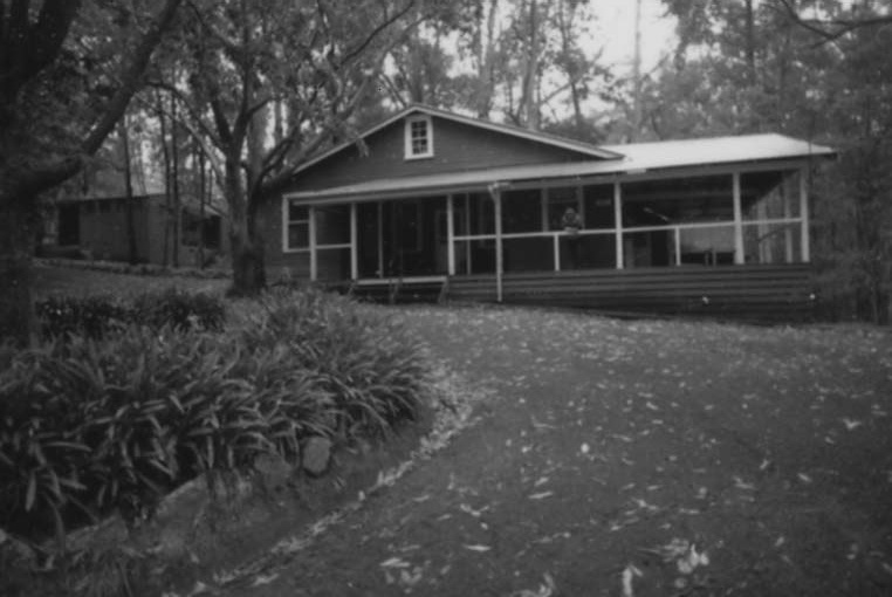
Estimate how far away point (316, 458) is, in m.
4.68
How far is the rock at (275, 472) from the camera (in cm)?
435.9
